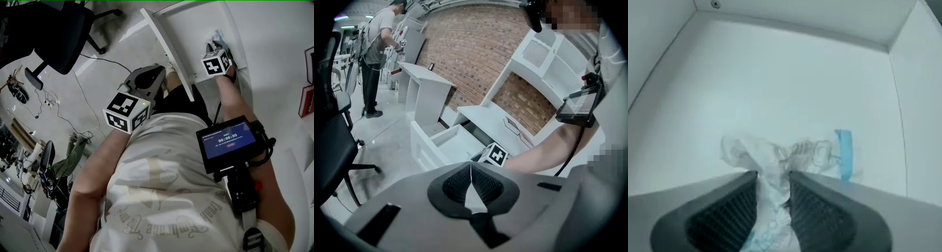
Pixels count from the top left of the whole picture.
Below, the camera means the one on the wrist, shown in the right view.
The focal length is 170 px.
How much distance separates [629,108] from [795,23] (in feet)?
0.758

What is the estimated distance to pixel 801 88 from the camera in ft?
0.612

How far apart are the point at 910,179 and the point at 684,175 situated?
0.201m

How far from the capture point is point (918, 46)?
0.500 ft

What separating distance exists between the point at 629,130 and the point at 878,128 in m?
0.263

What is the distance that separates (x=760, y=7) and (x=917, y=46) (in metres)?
0.198

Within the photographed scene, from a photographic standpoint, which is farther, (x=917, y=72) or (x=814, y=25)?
(x=814, y=25)

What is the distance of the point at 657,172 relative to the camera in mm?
140

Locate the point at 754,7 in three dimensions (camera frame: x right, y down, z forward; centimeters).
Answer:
(-4.0, -15.5, 19.1)

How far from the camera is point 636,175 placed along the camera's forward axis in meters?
0.135

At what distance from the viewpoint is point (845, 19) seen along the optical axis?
0.620 ft

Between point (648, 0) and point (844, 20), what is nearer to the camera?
point (648, 0)

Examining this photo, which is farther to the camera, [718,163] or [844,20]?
[844,20]

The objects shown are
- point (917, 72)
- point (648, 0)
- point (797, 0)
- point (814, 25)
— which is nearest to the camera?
point (648, 0)

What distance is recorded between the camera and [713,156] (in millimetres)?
151

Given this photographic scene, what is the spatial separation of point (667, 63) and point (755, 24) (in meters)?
0.125

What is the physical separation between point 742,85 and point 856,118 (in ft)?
0.418

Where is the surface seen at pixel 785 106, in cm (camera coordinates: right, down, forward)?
(0.0, -2.0, 17.7)

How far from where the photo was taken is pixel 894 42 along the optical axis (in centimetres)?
19.3

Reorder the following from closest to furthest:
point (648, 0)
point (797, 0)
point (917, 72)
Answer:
point (648, 0)
point (917, 72)
point (797, 0)

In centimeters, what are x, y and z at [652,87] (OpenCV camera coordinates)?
(-14.7, -3.7, 15.9)

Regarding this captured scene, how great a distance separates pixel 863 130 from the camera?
7.10 inches

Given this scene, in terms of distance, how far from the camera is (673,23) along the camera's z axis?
6.39 inches
